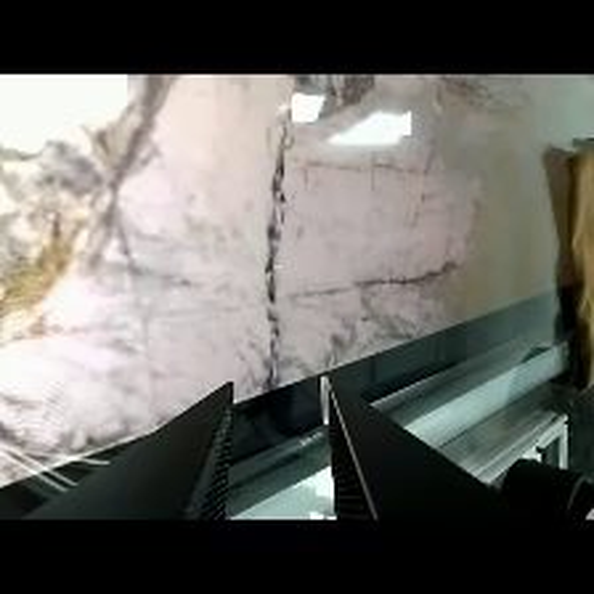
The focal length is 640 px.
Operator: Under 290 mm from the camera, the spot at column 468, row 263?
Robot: no
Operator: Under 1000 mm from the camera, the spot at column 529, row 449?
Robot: yes
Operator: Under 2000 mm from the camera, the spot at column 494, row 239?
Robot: yes
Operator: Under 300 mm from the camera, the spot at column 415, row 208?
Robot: no
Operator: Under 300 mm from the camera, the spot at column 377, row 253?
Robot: no
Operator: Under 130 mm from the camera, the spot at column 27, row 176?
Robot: no
